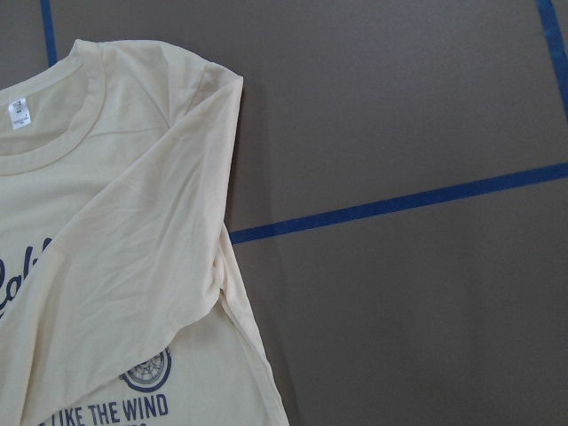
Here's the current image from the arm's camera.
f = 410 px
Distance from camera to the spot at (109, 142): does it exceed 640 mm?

no

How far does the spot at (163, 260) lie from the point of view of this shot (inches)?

12.9 in

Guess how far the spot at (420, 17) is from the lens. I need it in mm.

302 mm

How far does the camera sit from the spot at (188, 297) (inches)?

11.9 in

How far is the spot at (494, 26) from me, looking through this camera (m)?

0.289 m

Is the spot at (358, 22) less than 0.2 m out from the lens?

no

